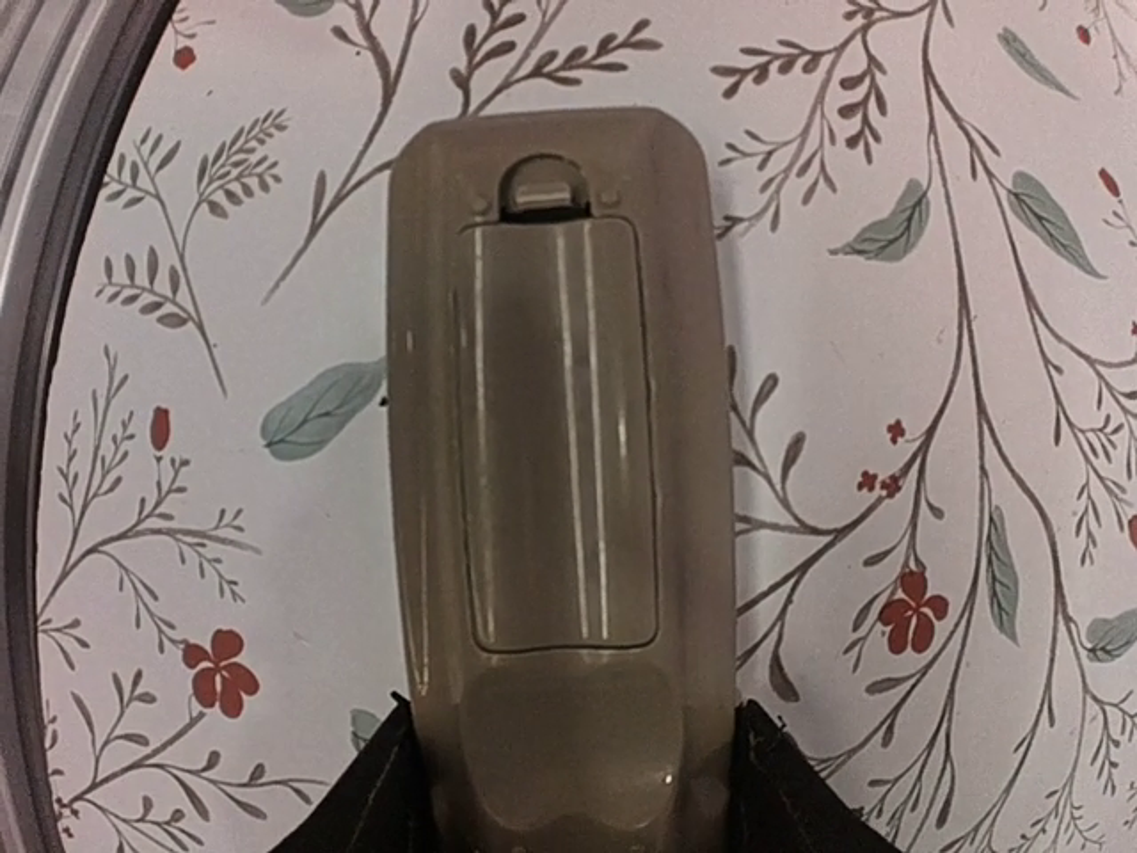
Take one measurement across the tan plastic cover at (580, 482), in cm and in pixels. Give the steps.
Real size ≈ 4.6 cm
Opposite edges: (393, 486), (731, 479)
Apparent size = √((731 - 393)² + (486 - 479)²) = 338 px
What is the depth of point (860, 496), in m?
0.10
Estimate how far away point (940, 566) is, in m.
0.10
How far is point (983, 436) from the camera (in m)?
0.10
